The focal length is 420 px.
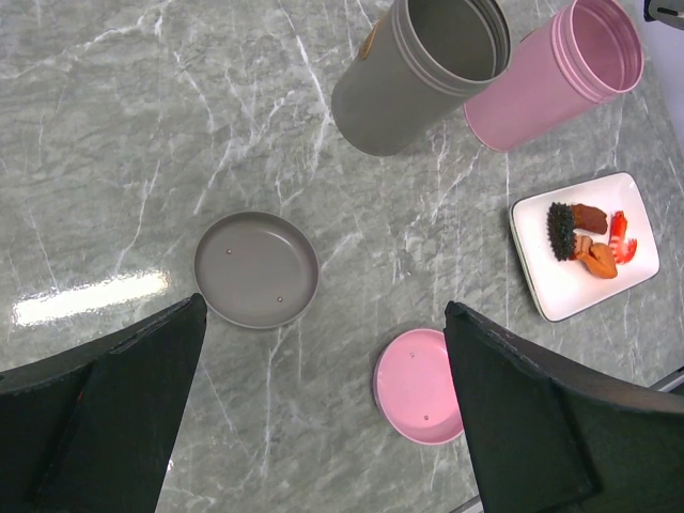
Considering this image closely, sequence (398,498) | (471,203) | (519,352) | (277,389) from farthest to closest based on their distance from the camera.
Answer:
(471,203)
(398,498)
(277,389)
(519,352)

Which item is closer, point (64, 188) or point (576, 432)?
point (576, 432)

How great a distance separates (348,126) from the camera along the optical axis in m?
0.439

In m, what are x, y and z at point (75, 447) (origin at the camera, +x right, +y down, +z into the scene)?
(-0.051, 0.036, 0.079)

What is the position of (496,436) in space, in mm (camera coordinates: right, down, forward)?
(37, 42, 99)

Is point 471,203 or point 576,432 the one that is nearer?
point 576,432

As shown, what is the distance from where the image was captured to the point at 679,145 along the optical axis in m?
0.704

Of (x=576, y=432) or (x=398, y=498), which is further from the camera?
(x=398, y=498)

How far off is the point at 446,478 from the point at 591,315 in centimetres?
30.1

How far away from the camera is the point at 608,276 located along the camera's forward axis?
53.9 centimetres

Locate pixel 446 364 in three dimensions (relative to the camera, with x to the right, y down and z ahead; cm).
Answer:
(11.4, 11.4, 45.1)

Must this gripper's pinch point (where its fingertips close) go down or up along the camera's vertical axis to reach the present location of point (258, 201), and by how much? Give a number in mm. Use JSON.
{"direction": "up", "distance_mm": 74}

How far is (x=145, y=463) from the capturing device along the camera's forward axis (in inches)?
4.21

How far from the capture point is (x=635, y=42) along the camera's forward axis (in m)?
0.428

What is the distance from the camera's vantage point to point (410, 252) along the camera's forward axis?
0.467m

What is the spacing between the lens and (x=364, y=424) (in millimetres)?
417

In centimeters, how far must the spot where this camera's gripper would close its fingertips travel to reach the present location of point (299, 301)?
25.8

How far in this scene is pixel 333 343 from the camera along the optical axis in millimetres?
417

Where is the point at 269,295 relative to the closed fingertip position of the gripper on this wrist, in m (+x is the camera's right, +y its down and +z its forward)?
(-0.061, 0.016, 0.245)

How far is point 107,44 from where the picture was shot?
0.376 m

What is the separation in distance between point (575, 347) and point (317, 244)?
0.374 m

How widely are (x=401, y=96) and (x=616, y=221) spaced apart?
407 mm

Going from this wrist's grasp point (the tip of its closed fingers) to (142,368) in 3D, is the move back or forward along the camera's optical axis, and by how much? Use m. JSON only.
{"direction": "back", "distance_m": 0.045}

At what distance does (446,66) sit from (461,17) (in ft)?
0.152

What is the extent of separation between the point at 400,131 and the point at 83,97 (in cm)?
28.9

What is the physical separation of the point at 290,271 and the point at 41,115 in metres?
0.249

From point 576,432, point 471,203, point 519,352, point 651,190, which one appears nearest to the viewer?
point 576,432
